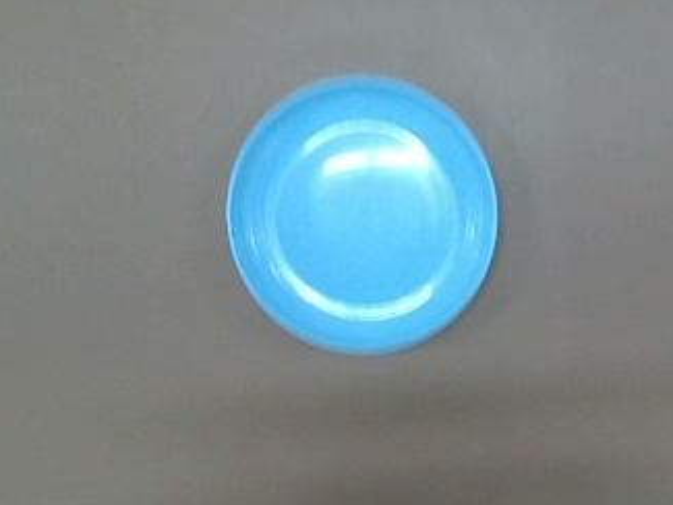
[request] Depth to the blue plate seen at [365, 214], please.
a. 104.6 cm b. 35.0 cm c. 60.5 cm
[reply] c. 60.5 cm
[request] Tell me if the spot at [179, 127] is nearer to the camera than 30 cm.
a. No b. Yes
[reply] a. No
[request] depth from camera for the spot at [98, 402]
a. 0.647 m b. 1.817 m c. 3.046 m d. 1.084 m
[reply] a. 0.647 m
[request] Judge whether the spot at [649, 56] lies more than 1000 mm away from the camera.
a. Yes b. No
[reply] b. No
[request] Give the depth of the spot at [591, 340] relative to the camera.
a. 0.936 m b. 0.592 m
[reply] b. 0.592 m
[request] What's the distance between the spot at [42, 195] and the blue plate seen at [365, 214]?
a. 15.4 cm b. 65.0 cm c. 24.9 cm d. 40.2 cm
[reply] c. 24.9 cm
